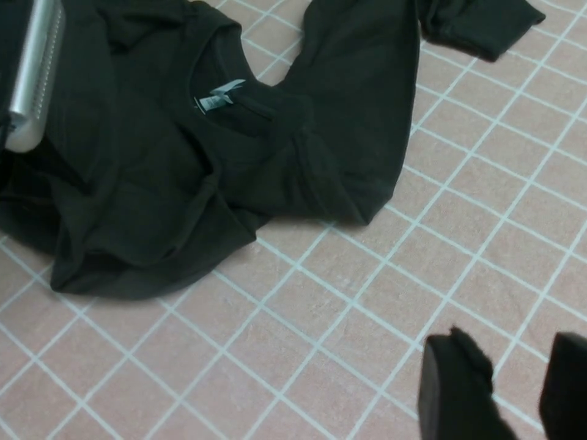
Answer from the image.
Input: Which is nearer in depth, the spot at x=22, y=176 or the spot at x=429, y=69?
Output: the spot at x=22, y=176
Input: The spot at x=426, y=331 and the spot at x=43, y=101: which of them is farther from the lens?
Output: the spot at x=426, y=331
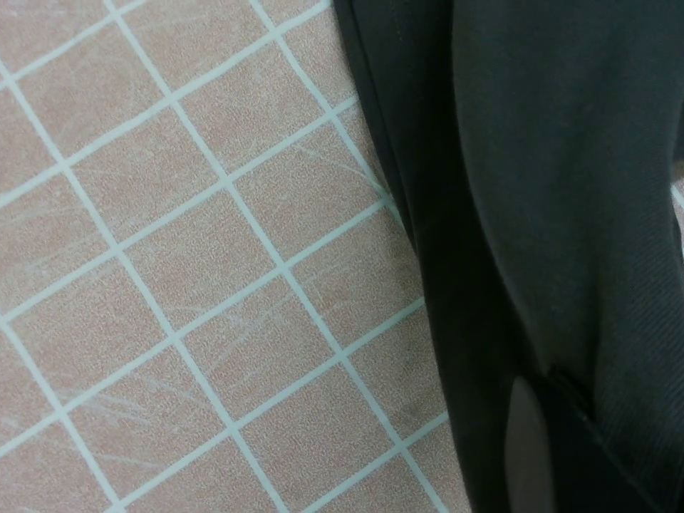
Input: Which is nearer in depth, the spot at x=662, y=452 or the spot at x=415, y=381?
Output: the spot at x=662, y=452
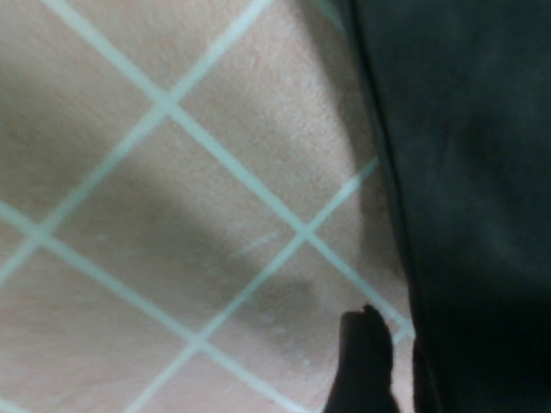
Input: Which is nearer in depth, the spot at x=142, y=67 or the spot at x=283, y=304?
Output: the spot at x=142, y=67
